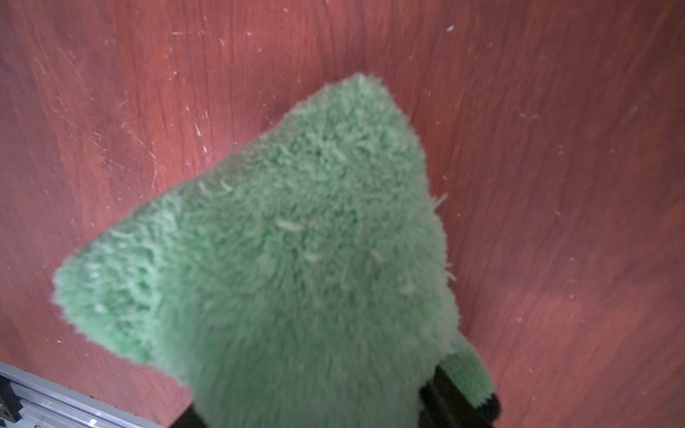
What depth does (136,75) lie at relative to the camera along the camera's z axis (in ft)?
0.36

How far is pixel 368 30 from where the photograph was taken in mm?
85

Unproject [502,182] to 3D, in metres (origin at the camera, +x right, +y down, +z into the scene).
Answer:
(0.068, -0.010, 0.094)

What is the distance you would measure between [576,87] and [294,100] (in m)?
0.10

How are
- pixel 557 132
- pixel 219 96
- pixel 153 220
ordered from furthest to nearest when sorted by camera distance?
pixel 219 96, pixel 557 132, pixel 153 220

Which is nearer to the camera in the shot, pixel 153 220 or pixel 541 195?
pixel 153 220

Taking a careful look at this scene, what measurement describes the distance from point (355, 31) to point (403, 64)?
0.067 feet

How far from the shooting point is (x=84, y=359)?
222mm

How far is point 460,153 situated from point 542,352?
0.337ft

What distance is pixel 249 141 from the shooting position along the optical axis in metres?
0.11

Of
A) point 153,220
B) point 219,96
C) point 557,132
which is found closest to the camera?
point 153,220

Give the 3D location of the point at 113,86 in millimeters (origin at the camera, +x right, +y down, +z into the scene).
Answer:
(-104, -55, 115)

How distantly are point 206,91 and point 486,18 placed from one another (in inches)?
4.31

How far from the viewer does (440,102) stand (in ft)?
0.29

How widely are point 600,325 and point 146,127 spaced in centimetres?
22.8

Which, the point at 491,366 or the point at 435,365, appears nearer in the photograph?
the point at 435,365

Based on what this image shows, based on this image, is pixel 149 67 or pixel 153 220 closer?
pixel 153 220

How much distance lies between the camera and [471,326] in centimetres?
12.0

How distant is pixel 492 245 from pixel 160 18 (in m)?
0.17

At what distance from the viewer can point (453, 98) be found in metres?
0.09

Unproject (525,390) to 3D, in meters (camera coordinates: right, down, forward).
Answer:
(0.103, 0.089, 0.126)

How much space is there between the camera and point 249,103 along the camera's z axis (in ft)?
0.34

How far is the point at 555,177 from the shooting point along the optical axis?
3.53 inches
